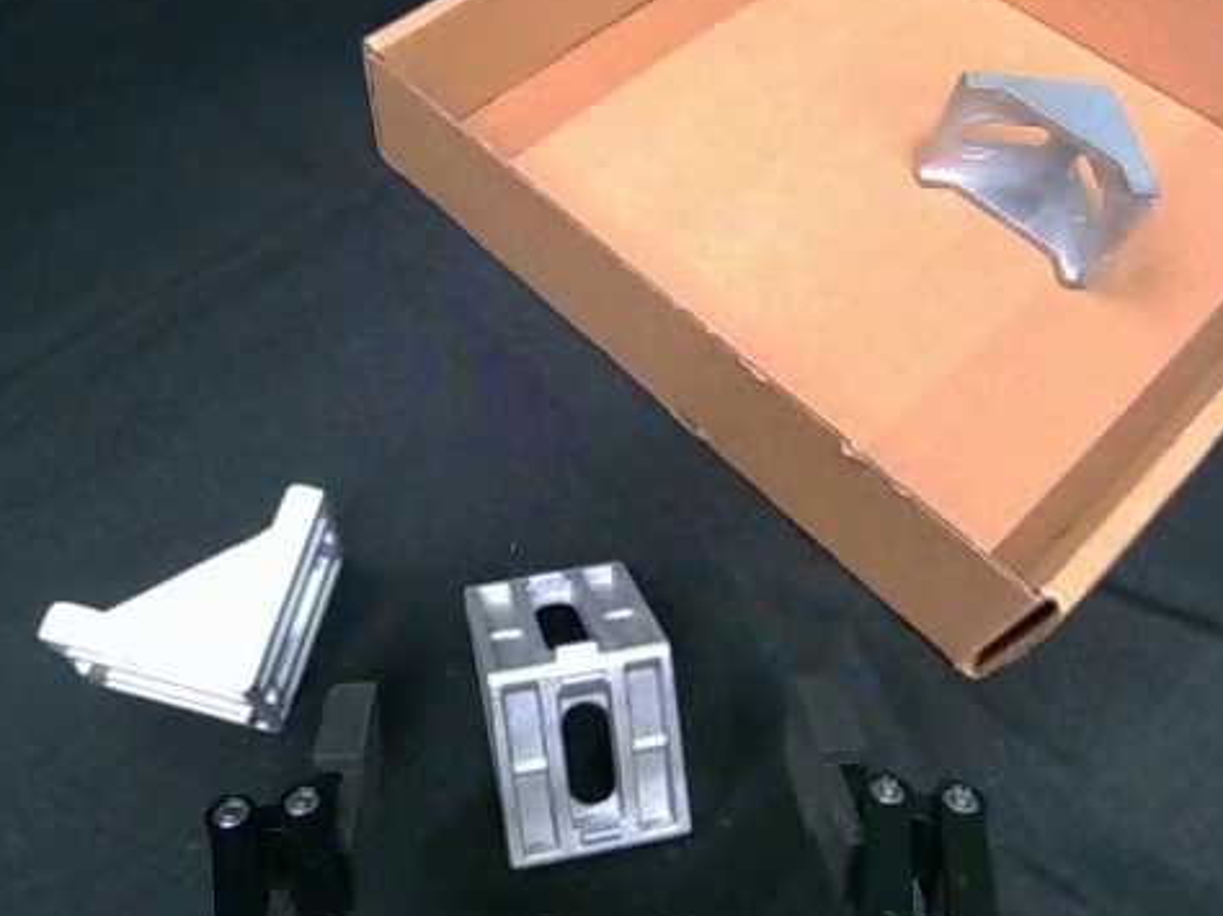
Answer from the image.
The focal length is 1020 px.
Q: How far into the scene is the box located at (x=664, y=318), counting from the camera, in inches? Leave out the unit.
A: 8.6
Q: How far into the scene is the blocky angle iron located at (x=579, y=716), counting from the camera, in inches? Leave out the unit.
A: 7.4
